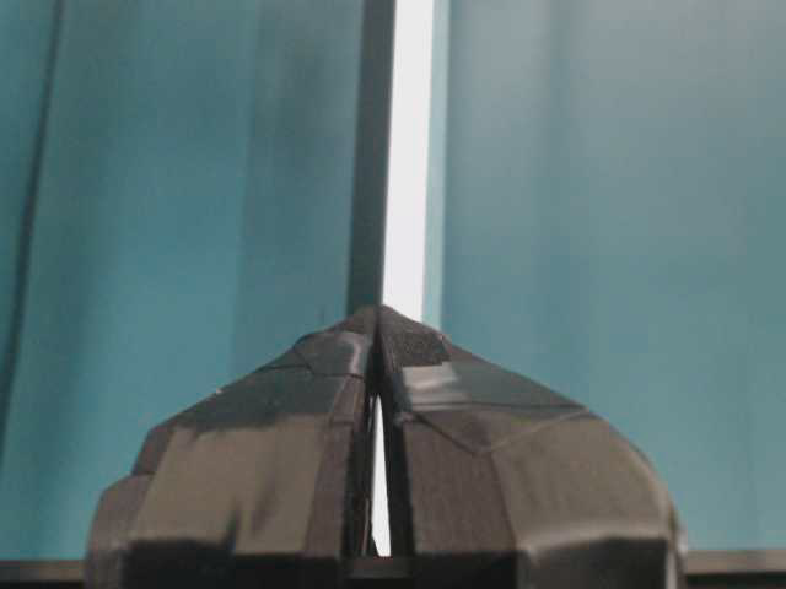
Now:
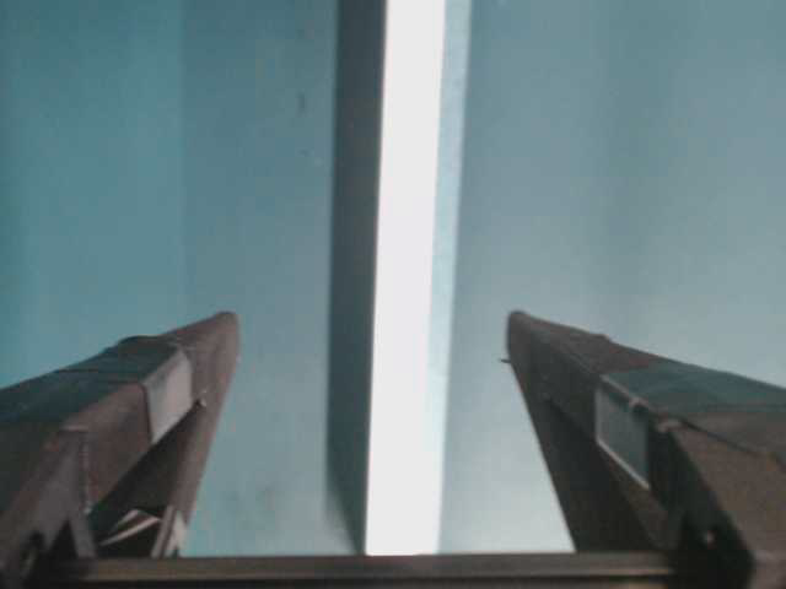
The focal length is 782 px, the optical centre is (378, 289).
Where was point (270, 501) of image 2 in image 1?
out of view
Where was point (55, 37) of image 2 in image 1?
[155, 262]
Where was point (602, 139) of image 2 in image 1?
[543, 338]
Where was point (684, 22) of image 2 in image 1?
[593, 259]
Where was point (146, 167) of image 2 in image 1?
[209, 354]
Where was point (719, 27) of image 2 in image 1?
[617, 262]
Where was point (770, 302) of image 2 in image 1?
[684, 463]
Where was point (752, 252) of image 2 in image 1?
[664, 423]
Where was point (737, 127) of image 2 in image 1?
[640, 330]
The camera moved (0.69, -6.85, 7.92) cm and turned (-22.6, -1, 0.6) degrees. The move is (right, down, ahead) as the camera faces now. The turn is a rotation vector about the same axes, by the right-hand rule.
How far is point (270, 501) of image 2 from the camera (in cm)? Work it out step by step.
Match in image 1: out of view, so can't triangulate
Depth ≈ 29.6 cm
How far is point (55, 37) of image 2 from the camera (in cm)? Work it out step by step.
Match in image 1: (155, 262)
Lens distortion: small
With the camera's turn undone = (155, 262) rotated by (22.6, 1, -0.6) degrees = (147, -65)
Parallax in y = -65 − 37 = -102 px
Pixels from centre = -65 − 289 = -354 px
Depth = (focal length × move down − pixels from centre × move ahead) / parallax = (782 × (-6.85) − (-354) × 7.92) / (-102) = (-5356.7 − (-2803.68)) / (-102) = -2553.02 / (-102) = 25.0 cm
